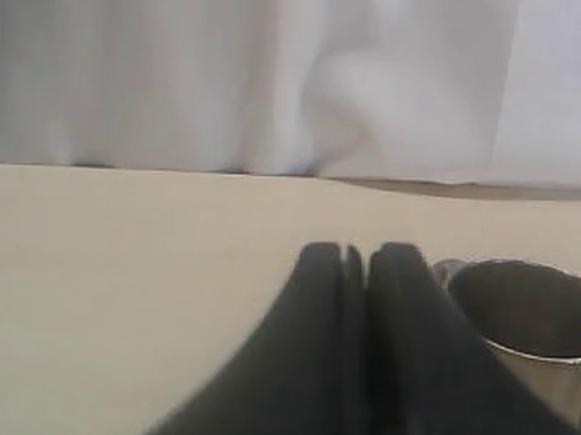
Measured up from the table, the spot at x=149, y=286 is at 0mm.
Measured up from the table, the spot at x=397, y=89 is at 81mm.
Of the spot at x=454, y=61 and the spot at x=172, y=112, the spot at x=172, y=112 is lower.
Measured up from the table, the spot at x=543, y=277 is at 75mm.
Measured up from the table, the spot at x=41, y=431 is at 0mm.
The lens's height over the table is 308mm.
